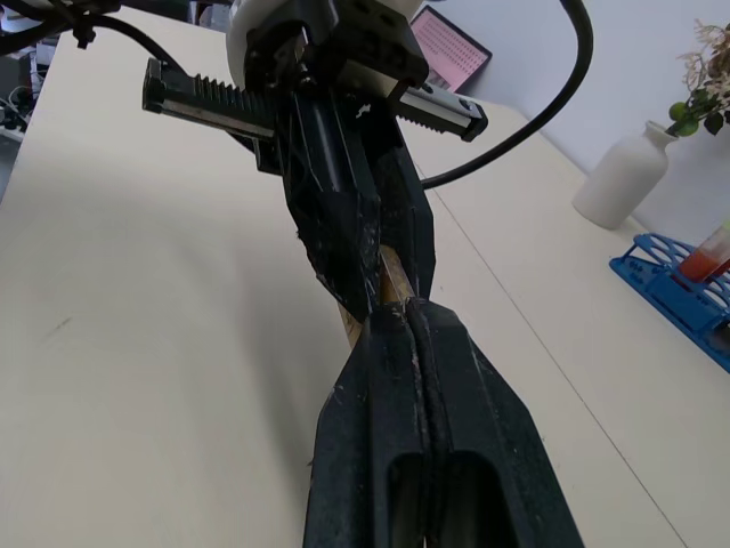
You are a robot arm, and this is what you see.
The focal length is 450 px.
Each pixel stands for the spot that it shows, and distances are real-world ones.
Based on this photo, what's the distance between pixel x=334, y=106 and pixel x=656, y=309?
approx. 0.520 m

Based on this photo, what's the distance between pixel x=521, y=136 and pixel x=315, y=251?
approx. 0.135 m

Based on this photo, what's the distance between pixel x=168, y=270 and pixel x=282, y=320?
approx. 0.077 m

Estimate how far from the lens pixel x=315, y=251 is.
approx. 0.114 m

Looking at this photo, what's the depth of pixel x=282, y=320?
approx. 0.275 m

